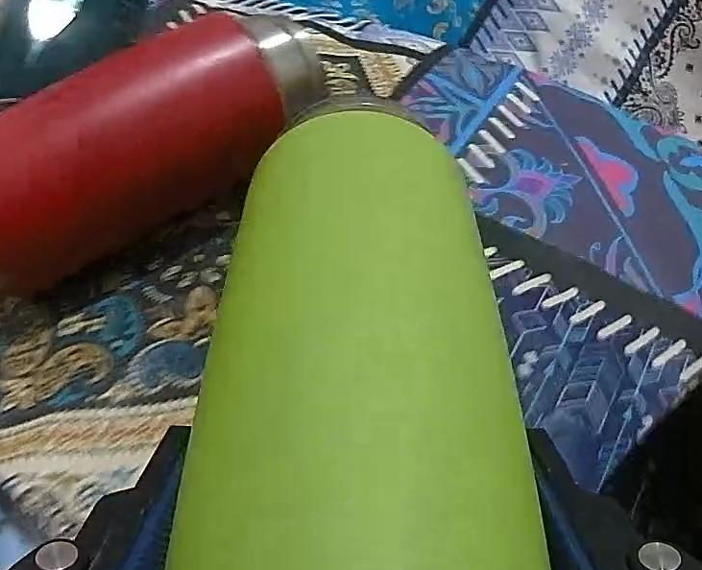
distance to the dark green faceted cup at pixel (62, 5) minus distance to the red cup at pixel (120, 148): 0.046 meters
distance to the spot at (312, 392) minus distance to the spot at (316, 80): -0.103 meters
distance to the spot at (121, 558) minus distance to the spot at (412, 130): -0.065 meters
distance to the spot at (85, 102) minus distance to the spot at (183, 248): -0.035 meters
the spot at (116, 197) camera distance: 0.165 meters
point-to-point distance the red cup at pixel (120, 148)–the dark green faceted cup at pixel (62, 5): 0.103 meters
